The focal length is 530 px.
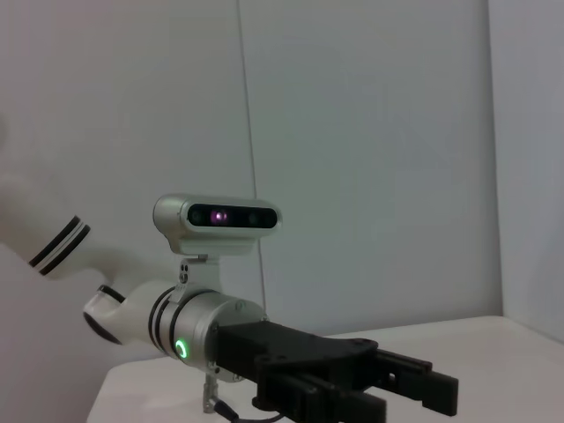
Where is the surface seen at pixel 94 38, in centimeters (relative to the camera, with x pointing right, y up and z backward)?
(-24.0, 21.7, -66.9)

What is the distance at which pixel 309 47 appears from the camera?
72.3cm

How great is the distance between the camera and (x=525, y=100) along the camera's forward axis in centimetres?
71.5

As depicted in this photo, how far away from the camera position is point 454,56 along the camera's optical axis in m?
0.765

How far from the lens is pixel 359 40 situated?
735mm

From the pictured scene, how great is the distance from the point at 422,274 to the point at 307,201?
0.697ft

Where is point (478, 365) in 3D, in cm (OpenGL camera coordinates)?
(23.9, -19.2, -67.8)

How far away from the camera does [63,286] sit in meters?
0.681

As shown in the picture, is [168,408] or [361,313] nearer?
[168,408]

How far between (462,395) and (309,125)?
38.9 cm

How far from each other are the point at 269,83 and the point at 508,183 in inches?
14.59

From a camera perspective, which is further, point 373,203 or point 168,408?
point 373,203

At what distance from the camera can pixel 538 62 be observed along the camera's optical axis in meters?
0.684

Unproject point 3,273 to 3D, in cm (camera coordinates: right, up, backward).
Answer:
(-34.9, -7.5, -66.4)

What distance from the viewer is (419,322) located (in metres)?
0.816

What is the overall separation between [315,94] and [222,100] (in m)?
0.128

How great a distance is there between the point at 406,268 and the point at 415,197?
4.18 inches

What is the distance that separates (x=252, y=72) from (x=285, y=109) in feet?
0.216

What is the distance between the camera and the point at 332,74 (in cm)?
73.4

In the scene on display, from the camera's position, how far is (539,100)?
2.269 ft

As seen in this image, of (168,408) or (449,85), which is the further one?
(449,85)
